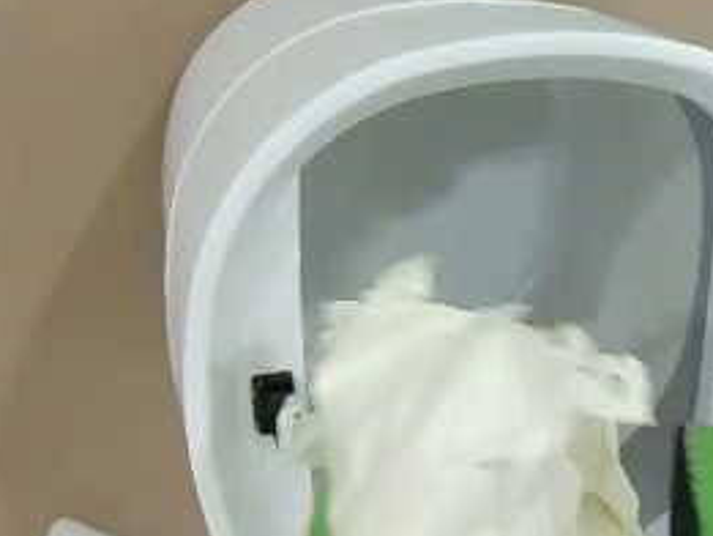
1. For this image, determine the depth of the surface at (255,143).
0.154 meters
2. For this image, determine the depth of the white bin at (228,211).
0.153 meters
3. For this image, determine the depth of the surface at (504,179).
0.287 meters
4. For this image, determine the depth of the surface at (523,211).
0.289 meters
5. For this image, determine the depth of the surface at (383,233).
0.289 meters
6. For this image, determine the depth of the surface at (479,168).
0.285 meters
